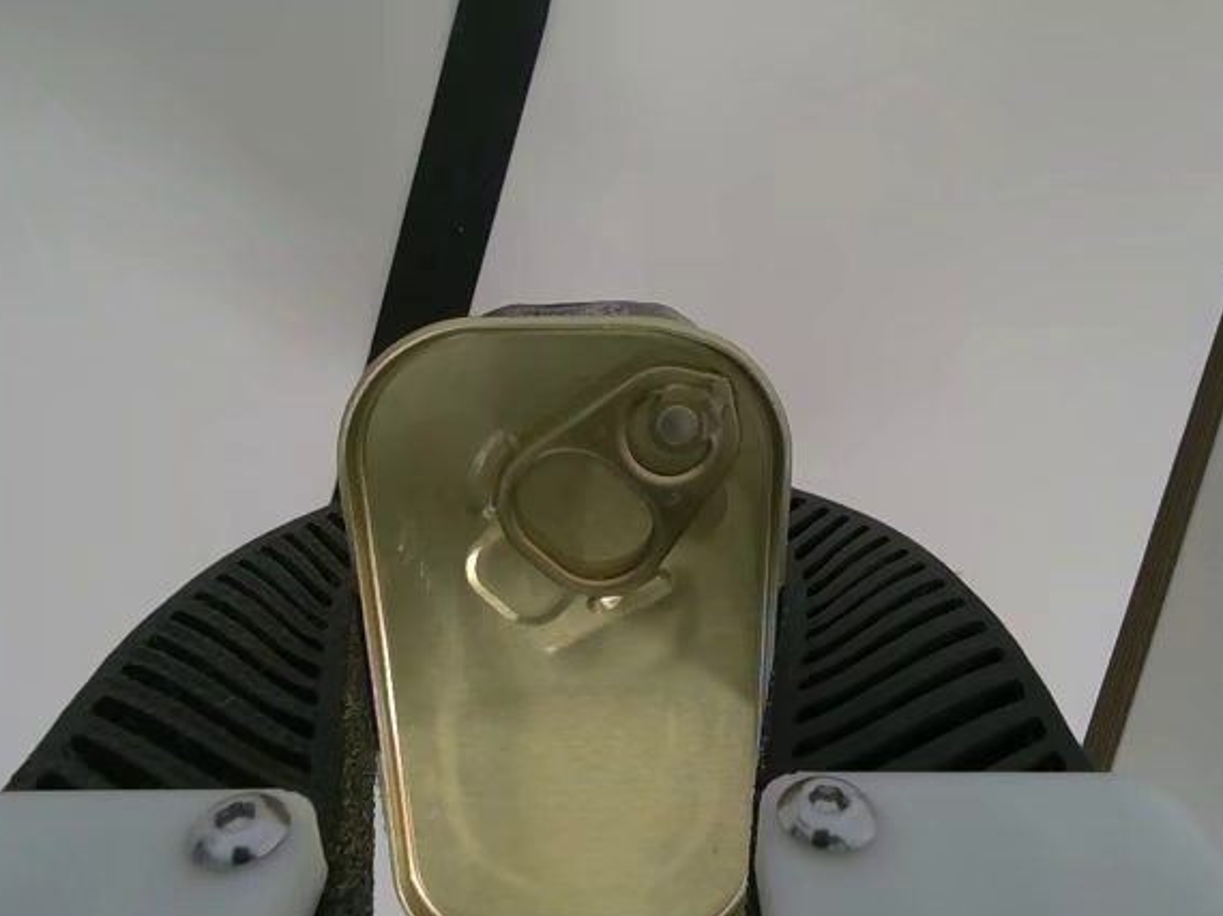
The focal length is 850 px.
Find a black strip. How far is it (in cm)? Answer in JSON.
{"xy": [481, 155], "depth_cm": 23.4}
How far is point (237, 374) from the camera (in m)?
0.224
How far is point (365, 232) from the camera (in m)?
0.229
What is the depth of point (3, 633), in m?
0.217
